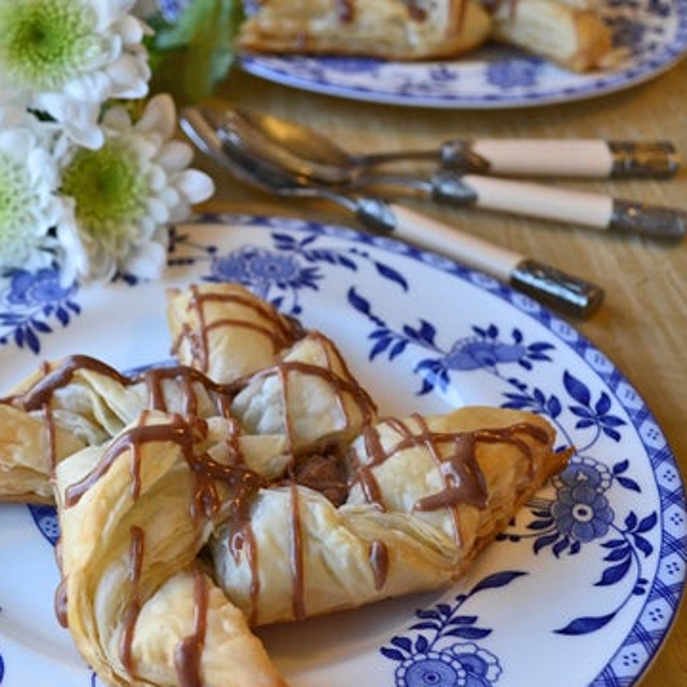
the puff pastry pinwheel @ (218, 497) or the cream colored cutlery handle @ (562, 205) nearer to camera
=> The puff pastry pinwheel is closer to the camera.
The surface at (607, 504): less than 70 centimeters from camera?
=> Yes
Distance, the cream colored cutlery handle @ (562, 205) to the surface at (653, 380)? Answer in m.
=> That's roughly 0.079 meters.
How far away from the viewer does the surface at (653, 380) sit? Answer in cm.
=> That's 51.9 centimeters.
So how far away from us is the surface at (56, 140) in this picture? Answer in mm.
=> Depth: 521 millimeters.
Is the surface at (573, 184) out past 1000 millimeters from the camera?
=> No
